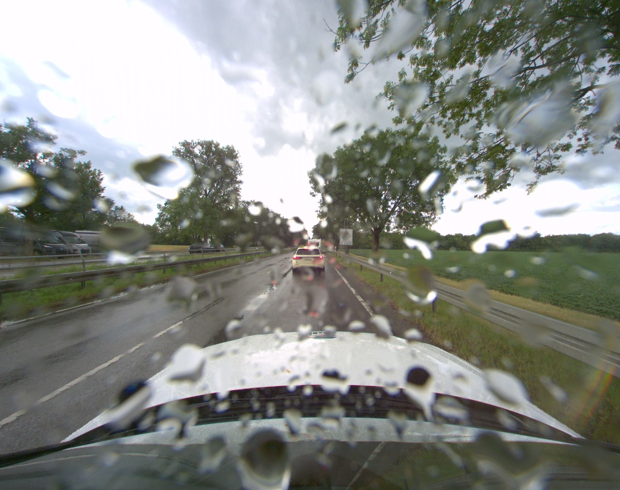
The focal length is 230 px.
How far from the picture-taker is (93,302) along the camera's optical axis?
7043 mm

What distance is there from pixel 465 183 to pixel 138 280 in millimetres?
13194

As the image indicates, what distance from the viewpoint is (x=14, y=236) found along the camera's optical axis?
19406 mm

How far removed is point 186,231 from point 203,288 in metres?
38.6

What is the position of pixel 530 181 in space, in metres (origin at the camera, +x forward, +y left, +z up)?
(7.55, -7.30, 2.07)

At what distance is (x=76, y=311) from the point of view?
708cm

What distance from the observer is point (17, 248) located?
19397mm

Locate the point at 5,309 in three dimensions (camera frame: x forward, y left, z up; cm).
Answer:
(553, 706, -147)

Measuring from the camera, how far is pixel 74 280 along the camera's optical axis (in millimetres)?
7178

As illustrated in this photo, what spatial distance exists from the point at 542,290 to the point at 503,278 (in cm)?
422

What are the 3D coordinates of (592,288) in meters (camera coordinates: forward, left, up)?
(13.06, -16.19, -2.45)

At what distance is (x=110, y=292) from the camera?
25.7ft

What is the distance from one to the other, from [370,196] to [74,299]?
16.3 meters

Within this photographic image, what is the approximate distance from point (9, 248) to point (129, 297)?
67.6 ft

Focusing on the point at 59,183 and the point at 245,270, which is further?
the point at 59,183

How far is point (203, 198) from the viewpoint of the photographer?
45613mm

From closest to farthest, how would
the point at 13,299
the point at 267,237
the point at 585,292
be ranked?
1. the point at 13,299
2. the point at 585,292
3. the point at 267,237

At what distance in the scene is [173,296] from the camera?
23.7ft

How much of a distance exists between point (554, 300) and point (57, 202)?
109 feet

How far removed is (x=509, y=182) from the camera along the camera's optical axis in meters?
8.35

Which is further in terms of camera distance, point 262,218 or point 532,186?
point 262,218

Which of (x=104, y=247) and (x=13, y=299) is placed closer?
(x=13, y=299)

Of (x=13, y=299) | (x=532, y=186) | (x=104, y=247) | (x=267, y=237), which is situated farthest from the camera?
(x=267, y=237)
